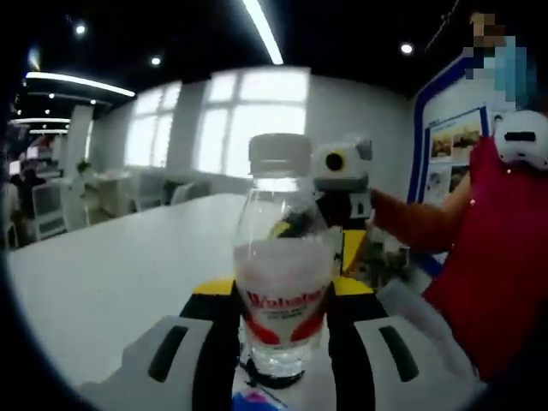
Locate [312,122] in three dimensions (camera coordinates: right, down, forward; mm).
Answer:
(417, -1076, 2289)

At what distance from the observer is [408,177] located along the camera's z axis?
6.842 ft

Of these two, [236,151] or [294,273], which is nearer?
[294,273]

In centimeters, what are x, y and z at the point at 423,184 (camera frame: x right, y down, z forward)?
(169.5, -19.9, 168.2)

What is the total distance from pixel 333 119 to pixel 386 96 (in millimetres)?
944

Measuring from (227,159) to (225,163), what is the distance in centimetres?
5.8

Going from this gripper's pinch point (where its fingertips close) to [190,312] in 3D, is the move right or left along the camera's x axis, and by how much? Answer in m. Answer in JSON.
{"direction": "left", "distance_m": 0.040}

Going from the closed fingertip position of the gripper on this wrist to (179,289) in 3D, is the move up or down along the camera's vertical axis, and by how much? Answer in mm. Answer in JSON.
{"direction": "down", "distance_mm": 203}

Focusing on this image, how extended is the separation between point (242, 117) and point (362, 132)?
5.669 ft

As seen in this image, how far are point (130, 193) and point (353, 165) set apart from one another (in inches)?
120.17

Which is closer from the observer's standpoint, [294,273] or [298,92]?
[294,273]

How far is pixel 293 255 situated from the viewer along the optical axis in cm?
7.7

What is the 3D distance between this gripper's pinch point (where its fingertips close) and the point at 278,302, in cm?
4.9

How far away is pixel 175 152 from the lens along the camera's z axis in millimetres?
2748

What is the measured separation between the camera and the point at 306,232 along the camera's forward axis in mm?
81

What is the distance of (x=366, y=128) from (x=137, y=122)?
4.531m

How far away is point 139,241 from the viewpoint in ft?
1.998

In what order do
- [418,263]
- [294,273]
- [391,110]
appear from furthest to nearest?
[391,110]
[418,263]
[294,273]

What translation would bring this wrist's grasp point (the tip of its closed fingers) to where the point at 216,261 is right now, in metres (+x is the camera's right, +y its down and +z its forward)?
(-0.241, 0.175, 0.499)

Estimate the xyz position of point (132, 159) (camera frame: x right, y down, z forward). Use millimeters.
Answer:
(-3336, -928, 2977)

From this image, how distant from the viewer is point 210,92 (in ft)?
8.186

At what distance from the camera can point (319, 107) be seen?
2234mm

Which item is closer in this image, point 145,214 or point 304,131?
point 145,214

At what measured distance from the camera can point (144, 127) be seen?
111.32 inches

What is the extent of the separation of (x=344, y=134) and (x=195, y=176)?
236.0cm

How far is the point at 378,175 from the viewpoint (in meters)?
2.197

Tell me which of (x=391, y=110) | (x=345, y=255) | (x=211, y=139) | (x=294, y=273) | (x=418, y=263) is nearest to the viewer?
(x=294, y=273)
